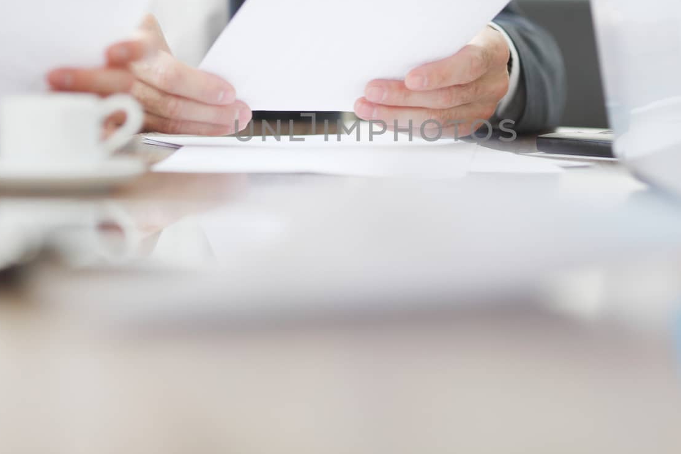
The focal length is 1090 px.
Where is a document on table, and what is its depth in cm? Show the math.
Location: (351, 160)
Edge pixels: (157, 165), (559, 168)
Apparent span = √((559 − 157)² + (168 − 165)²) = 402 px
Physical span ≈ 28.6 cm
Distance = focal length × physical span ÷ apparent span = 1090 × 28.6 ÷ 402 = 77.5 cm
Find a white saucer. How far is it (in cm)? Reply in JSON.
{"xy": [46, 174], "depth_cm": 62.2}
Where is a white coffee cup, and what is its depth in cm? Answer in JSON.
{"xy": [63, 129], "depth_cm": 66.8}
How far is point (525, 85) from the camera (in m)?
1.088
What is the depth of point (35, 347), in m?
0.403
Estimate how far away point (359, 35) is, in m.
0.799
